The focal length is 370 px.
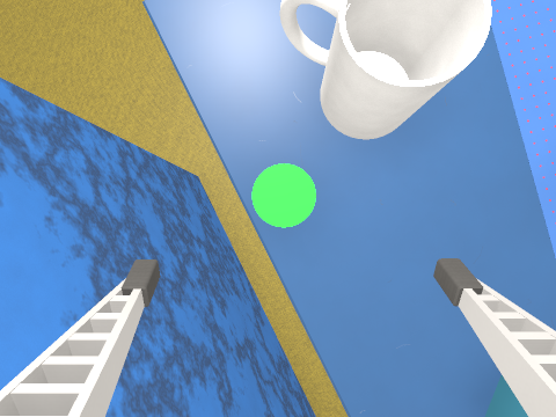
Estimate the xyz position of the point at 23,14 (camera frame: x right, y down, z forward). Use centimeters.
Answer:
(-72.8, -55.5, 102.1)

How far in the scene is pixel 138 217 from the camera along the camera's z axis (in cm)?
45.0

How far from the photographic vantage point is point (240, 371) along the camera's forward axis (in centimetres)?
54.5

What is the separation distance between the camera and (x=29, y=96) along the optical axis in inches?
13.17

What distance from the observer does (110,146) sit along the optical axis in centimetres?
47.3

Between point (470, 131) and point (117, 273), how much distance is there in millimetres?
317

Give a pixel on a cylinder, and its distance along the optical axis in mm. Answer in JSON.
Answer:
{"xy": [284, 195], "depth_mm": 249}

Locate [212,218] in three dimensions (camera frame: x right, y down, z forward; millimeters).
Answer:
(-161, 24, 900)

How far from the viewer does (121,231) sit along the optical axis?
38.5 cm

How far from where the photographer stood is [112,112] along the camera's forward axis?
100.1 cm

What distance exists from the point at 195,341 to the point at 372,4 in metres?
0.385

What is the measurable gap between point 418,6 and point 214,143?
0.159 meters

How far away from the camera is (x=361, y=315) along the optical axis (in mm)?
275

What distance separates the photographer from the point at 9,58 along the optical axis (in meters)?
1.017

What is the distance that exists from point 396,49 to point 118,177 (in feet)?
1.129

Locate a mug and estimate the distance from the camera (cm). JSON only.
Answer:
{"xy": [392, 51], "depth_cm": 26.9}
